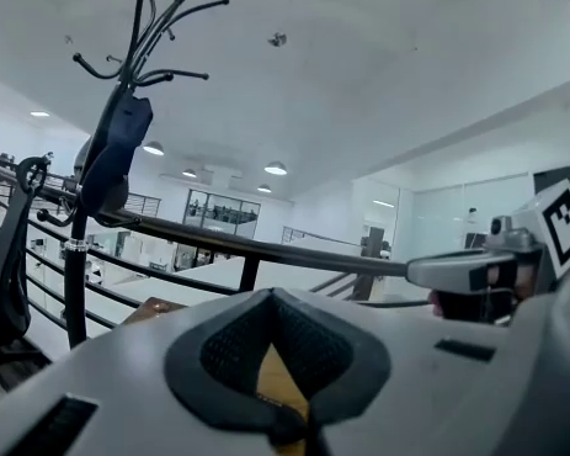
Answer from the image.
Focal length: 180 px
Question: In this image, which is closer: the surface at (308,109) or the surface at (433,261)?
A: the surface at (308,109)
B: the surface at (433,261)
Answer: B: the surface at (433,261)

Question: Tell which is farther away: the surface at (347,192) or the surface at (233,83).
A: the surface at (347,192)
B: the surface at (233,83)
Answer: A: the surface at (347,192)

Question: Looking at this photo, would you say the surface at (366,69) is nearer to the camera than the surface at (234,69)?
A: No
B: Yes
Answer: B: Yes

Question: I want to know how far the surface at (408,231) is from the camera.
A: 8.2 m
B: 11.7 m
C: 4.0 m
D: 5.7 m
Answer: C: 4.0 m

